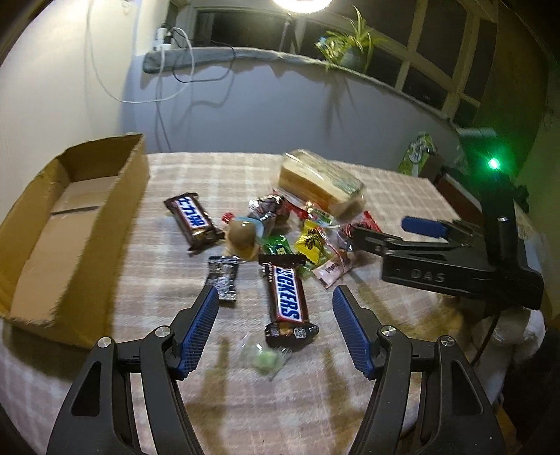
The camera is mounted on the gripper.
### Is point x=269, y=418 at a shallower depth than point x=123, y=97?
yes

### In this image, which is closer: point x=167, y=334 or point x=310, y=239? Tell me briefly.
Comparing how far point x=167, y=334 and point x=310, y=239 are from the camera, the nearer is point x=167, y=334.

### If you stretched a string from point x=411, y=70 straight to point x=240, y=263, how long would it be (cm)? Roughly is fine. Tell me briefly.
The real-world distance between point x=411, y=70 and point x=240, y=263 is approximately 195 centimeters.

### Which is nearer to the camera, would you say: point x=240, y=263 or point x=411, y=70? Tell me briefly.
Checking point x=240, y=263 against point x=411, y=70, the one with less depth is point x=240, y=263.

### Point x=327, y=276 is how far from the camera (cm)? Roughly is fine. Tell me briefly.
Seen from the camera, point x=327, y=276 lies at a depth of 20 centimeters.

